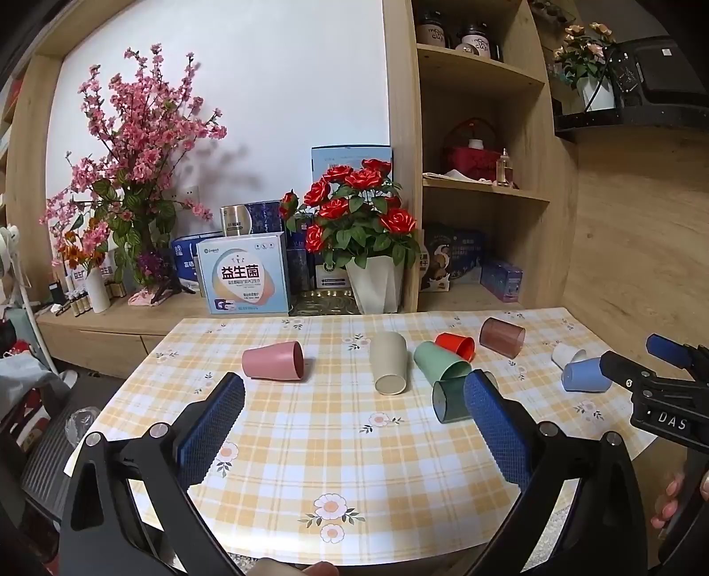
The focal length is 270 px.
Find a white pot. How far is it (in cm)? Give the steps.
Location: (377, 282)
Edges: (352, 287), (401, 283)
Size in pixels = sqrt((401 - 352)^2 + (287 - 283)^2) = 49 px
Actual size: about 13.2 cm
Depth = focal length * actual size / size in pixels = 270 * 13.2 / 49 = 72.7 cm
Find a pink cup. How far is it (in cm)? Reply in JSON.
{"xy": [277, 360], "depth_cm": 45.1}
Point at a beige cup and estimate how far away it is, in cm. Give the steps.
Location: (387, 352)
Edges: (370, 363), (407, 363)
Size in pixels = 407 - 370 = 37 px
Actual size: about 6.4 cm
Depth = focal length * actual size / size in pixels = 270 * 6.4 / 37 = 46.7 cm
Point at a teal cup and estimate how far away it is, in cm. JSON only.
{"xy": [439, 364], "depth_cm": 42.1}
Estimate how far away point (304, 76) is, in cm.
77.1
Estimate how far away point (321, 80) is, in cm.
78.0
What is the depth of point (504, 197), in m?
0.85
